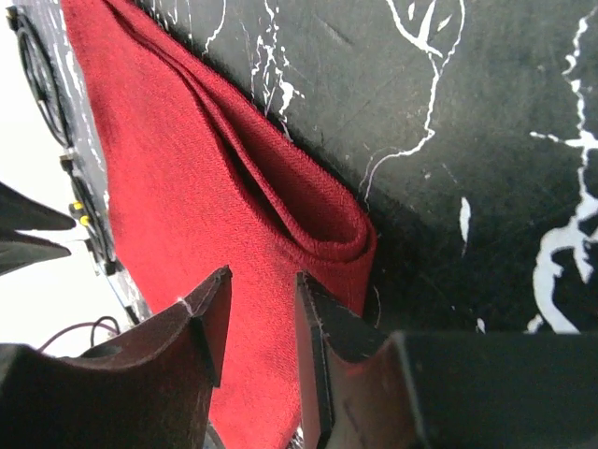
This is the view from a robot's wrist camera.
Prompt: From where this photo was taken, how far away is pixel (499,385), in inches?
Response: 1.3 in

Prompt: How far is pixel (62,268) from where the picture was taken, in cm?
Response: 73.7 cm

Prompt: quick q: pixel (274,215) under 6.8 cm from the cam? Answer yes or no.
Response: no

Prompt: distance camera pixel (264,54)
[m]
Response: 0.129 m

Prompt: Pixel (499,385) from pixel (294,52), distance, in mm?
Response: 107 mm

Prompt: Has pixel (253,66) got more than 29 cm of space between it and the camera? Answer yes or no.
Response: no

